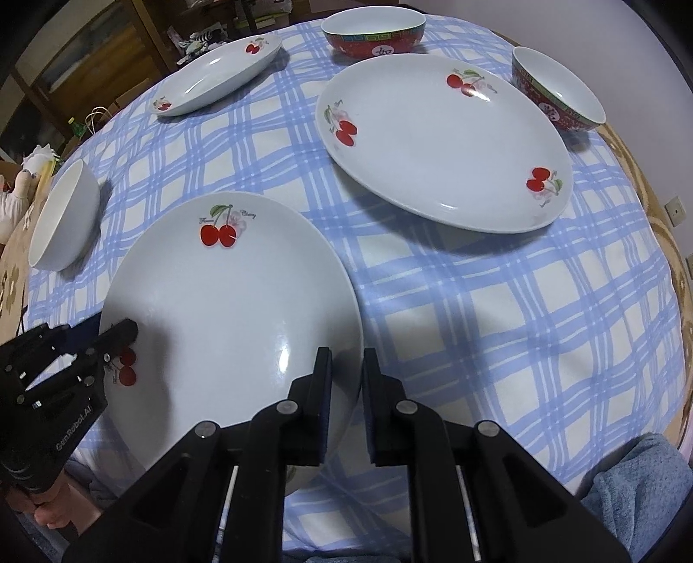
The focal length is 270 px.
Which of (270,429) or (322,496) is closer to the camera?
(270,429)

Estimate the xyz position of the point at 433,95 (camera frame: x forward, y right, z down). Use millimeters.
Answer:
(181, 77, -169)

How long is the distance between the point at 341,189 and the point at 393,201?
0.053m

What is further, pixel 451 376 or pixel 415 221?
pixel 415 221

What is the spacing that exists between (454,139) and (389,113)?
5.3 cm

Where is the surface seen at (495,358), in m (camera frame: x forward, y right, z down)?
(0.132, 0.085, 0.041)

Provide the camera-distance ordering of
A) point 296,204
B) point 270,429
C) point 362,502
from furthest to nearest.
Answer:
point 296,204
point 362,502
point 270,429

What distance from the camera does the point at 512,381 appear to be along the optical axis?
5.03 inches

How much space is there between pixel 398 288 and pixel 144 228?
0.706 feet

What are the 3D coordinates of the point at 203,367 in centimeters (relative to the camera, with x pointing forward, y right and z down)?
(14.6, -9.0, 5.1)

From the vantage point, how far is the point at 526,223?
124 millimetres

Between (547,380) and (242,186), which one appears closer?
(547,380)

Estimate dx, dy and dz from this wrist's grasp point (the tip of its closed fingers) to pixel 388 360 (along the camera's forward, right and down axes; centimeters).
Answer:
(1.0, 2.2, 0.3)

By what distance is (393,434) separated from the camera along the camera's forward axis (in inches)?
2.79

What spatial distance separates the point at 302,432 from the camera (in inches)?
2.81

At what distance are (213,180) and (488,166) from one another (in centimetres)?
21.0

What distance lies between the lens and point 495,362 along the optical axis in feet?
0.433

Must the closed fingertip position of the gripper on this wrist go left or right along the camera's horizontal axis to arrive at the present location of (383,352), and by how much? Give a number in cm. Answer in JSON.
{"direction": "right", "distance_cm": 1.9}

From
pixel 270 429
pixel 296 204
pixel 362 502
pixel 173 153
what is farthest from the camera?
pixel 173 153

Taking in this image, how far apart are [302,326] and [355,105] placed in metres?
0.166

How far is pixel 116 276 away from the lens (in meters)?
0.140

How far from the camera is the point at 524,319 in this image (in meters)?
0.130

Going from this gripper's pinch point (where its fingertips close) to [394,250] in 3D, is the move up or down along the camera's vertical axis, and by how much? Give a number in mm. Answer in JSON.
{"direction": "up", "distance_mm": 57}

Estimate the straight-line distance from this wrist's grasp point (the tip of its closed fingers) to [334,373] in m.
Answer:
0.012

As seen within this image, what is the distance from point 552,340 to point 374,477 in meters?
0.131

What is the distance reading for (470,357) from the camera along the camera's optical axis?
0.134 metres

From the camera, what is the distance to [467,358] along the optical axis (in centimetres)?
13.4
